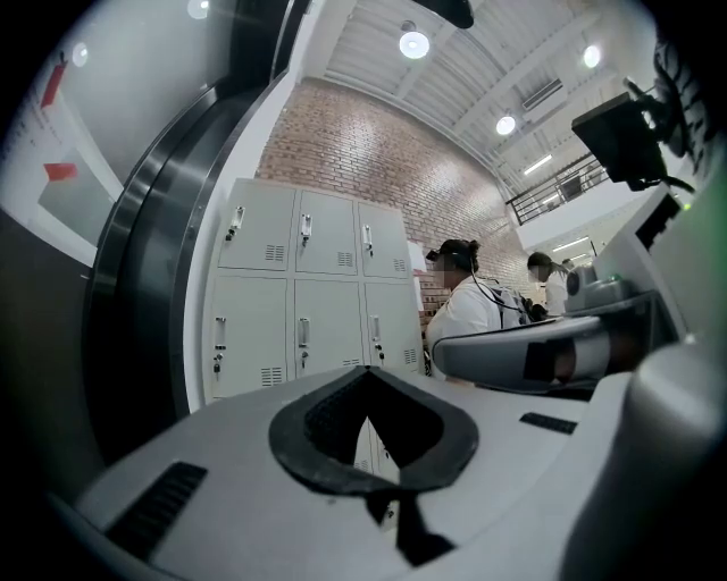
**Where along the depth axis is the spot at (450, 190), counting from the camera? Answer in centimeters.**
238 centimetres.

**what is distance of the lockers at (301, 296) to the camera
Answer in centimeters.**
61 centimetres.

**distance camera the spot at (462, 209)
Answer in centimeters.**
240 centimetres.

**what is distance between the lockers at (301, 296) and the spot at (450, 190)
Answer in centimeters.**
290 centimetres.

